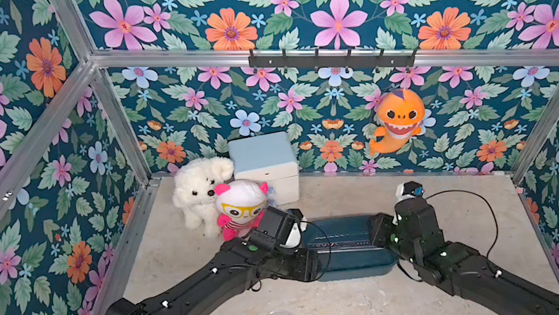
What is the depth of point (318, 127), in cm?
113.9
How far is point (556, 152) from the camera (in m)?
1.084
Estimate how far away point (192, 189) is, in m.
0.952
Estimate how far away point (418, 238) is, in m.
0.663
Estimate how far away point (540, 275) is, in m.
1.008
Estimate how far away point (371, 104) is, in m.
1.078
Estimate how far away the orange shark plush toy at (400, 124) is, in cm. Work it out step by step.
Edges: (379, 120), (420, 128)
True span ≈ 10.8 cm
Span in pixels = √((420 − 379)² + (128 − 120)²) = 42 px
Focal length ≈ 390 px
Depth = focal length × true span / span in pixels = 390 × 10.8 / 42 = 100.3 cm
